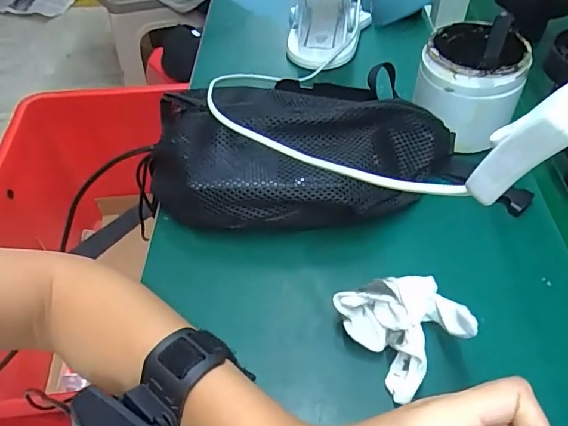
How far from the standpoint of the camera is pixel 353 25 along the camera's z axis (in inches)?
22.42

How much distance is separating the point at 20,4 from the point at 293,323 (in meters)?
2.096

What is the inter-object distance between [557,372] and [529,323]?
0.133ft

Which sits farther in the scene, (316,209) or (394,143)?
(394,143)

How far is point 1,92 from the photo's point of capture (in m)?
1.603

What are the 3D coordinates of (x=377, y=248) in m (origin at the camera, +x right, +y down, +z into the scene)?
(0.078, 0.029, 0.387)

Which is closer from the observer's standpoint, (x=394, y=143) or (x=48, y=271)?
(x=48, y=271)

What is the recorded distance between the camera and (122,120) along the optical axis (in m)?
0.805

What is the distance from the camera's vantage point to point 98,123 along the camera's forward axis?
2.658 ft

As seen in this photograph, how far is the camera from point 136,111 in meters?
0.805

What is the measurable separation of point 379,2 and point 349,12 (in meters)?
0.071

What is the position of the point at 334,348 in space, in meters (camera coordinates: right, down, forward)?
(0.036, 0.096, 0.332)

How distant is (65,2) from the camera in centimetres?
194.3

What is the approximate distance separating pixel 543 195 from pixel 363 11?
1.104ft

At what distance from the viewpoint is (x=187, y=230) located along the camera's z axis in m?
0.402

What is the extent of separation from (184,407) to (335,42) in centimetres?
44.6

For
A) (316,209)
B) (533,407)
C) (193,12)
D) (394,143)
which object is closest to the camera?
(533,407)

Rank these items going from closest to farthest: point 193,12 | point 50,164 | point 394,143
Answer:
1. point 394,143
2. point 50,164
3. point 193,12

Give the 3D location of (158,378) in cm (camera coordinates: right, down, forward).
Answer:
(-6.9, 9.1, 26.2)

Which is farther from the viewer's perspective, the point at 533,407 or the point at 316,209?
the point at 316,209

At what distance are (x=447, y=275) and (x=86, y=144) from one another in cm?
66.2

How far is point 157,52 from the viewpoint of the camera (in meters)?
1.092

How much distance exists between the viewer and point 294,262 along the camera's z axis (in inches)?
15.02
